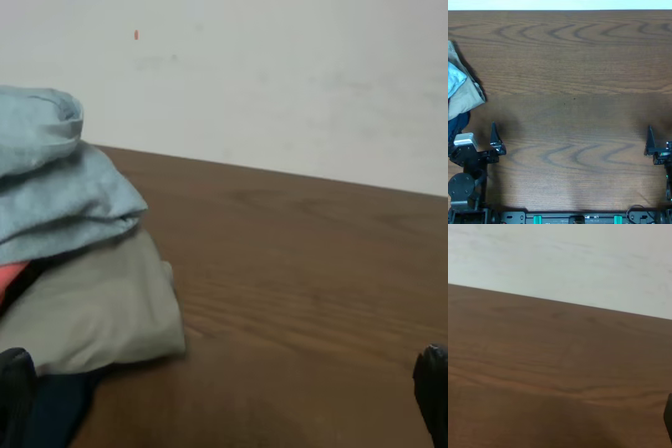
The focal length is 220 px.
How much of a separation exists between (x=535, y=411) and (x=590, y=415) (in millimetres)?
76

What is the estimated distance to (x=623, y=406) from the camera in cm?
32.9

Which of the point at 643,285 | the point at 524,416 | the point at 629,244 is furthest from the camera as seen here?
the point at 643,285

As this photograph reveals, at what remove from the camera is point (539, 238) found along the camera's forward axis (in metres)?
0.518

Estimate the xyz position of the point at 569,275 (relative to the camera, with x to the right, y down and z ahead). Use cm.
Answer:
(2.4, -15.2, 55.7)

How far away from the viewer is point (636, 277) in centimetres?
55.8

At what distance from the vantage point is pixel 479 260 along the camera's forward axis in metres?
0.550

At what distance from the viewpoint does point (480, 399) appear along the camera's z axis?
0.295m

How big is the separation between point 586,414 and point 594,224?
407mm

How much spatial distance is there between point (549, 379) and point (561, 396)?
0.116ft

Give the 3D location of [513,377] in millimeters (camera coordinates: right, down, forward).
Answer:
(-71, 63, 340)

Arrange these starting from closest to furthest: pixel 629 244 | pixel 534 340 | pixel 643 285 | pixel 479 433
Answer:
1. pixel 479 433
2. pixel 534 340
3. pixel 629 244
4. pixel 643 285

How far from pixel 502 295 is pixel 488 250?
11.4cm

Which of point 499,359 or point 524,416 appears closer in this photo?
point 524,416

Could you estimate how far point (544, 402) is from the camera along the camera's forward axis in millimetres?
311

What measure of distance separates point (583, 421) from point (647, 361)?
0.206 meters

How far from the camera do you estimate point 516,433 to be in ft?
0.867

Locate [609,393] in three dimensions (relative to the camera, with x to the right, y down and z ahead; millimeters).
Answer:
(75, 87, 347)

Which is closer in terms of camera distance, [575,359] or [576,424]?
[576,424]

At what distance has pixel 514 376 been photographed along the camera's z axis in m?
0.342

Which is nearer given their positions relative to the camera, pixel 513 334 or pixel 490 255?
pixel 513 334

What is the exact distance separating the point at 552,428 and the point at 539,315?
292 millimetres

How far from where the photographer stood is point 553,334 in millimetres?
459
